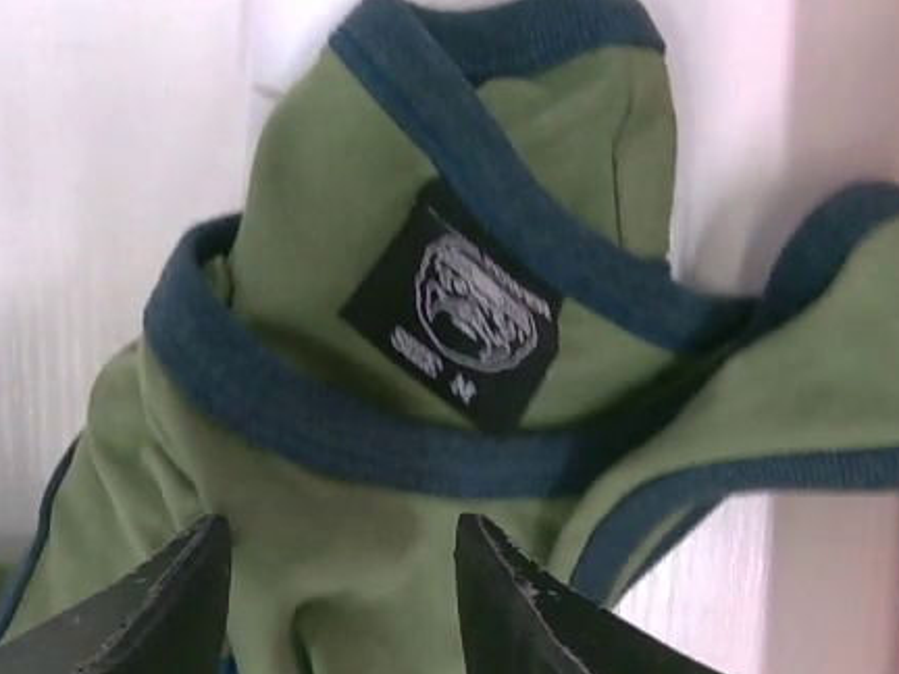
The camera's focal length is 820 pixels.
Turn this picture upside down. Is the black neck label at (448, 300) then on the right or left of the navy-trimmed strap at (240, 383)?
Left

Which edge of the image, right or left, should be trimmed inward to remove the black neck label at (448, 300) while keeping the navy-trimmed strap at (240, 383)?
Right

